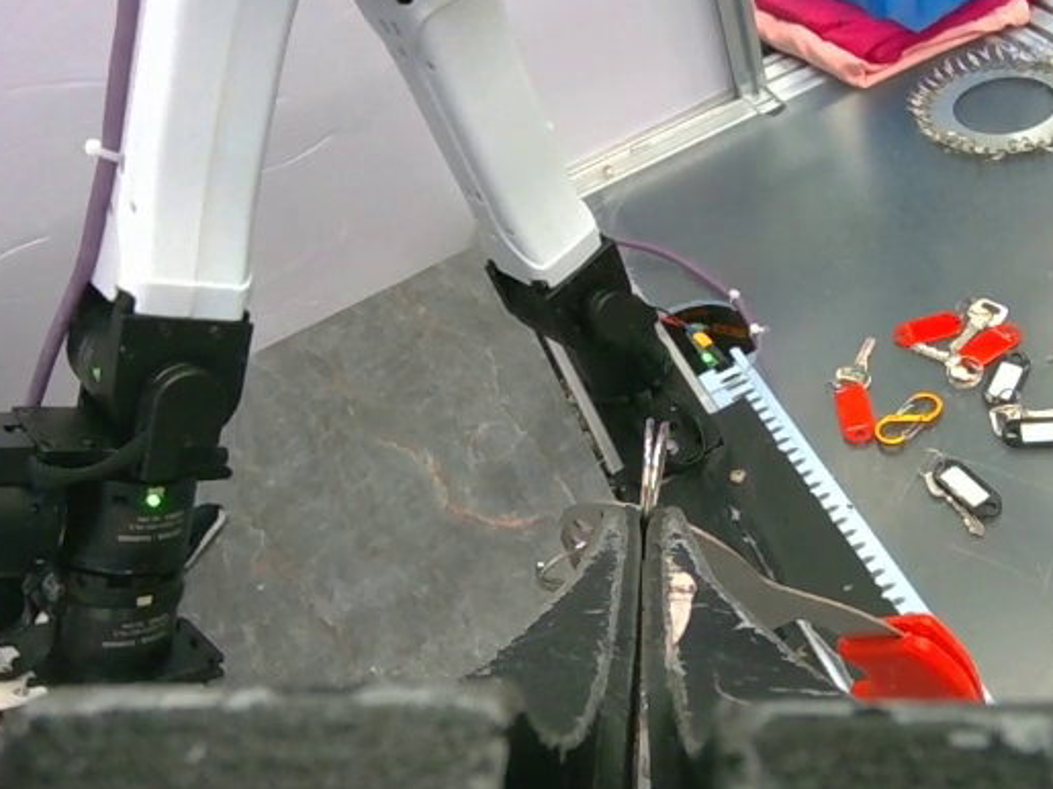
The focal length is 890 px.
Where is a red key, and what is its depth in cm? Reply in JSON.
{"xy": [933, 328], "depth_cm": 63.1}
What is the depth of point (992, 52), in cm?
82.1
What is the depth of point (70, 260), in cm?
75.7
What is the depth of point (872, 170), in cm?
76.4
